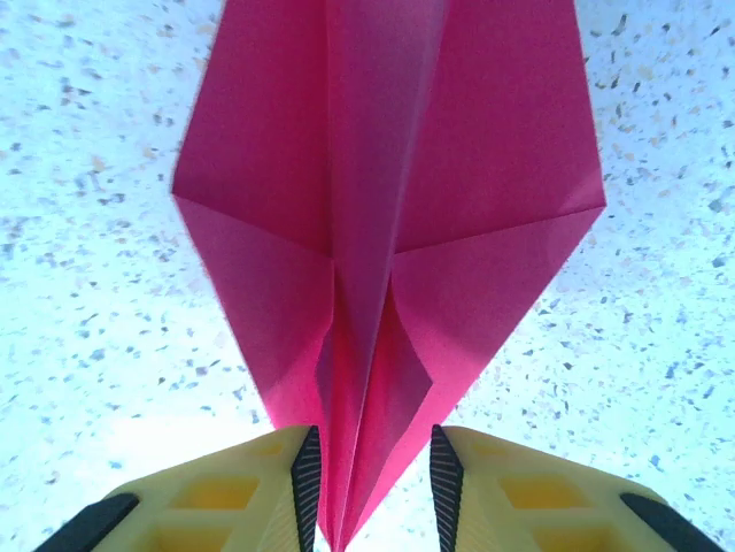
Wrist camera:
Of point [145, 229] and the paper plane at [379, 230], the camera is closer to the paper plane at [379, 230].
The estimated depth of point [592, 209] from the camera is 10 cm.
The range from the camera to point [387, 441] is 10 cm.
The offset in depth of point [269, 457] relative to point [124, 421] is -6 cm.
